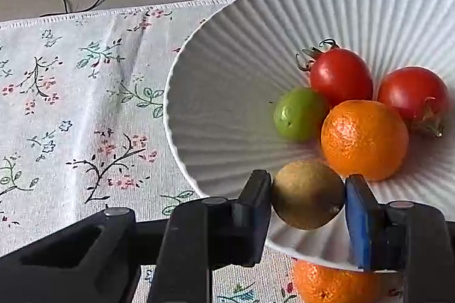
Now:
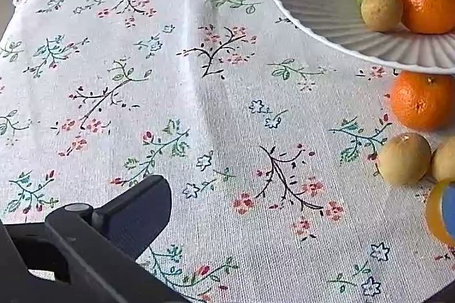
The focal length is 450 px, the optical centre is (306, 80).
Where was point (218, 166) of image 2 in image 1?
out of view
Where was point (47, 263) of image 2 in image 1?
on the gripper
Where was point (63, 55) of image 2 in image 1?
out of view
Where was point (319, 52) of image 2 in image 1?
hidden
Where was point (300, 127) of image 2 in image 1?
hidden
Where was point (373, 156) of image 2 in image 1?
out of view
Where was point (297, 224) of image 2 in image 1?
out of view
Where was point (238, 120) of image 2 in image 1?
hidden
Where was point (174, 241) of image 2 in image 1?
out of view
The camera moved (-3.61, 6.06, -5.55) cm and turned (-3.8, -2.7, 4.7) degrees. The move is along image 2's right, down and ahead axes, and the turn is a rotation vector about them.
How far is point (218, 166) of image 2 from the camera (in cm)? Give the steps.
Same point in image 1: out of view, so can't triangulate
Depth ≈ 23.1 cm
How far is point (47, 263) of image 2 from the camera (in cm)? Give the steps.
Same point in image 1: it moves with the camera, so can't triangulate
Depth ≈ 8.3 cm
